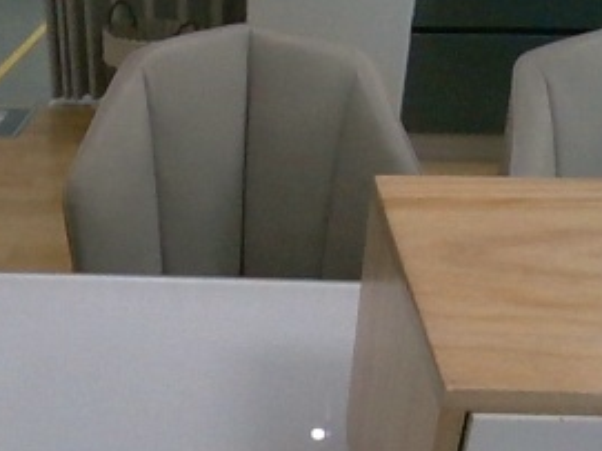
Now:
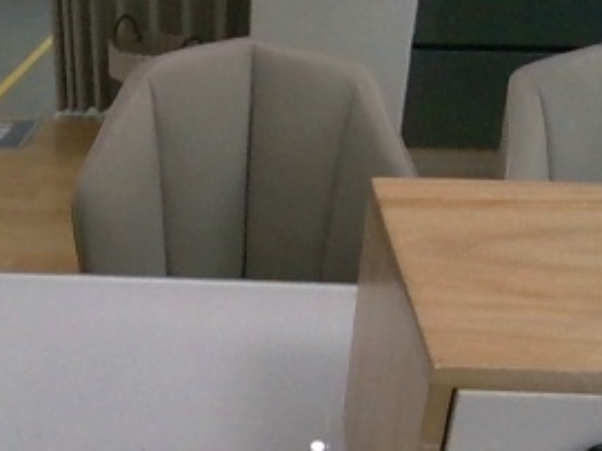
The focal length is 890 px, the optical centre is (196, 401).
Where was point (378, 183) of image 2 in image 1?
[382, 181]
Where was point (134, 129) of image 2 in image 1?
[127, 120]
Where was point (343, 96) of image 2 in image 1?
[342, 84]
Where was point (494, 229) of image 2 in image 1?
[506, 231]
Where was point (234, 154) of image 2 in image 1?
[231, 145]
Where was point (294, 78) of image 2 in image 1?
[292, 67]
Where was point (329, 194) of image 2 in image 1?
[330, 186]
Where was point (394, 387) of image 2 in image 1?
[401, 403]
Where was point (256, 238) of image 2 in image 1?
[254, 232]
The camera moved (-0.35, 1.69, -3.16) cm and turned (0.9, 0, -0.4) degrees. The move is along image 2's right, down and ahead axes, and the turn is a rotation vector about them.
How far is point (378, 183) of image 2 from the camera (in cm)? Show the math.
Same point in image 1: (382, 181)
Lens distortion: small
Without the rotation = (382, 181) rotated by (-0.9, 0, 0.4) degrees = (383, 197)
Parallax in y = 197 - 183 = 14 px
Pixels from centre = 197 - 401 = -204 px
Depth = (focal length * move down - pixels from centre * move ahead) / parallax = (890 * 1.69 - (-204) * (-3.16)) / 14 = (1504.1 - 644.64) / 14 = 859.46 / 14 = 61.4 cm
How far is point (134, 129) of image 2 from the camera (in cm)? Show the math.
Same point in image 1: (127, 120)
Lens distortion: small
Without the rotation = (127, 120) rotated by (-0.9, 0, 0.4) degrees = (129, 135)
Parallax in y = 135 - 129 = 6 px, too small to triangulate
Depth by eye ≈ 103.2 cm
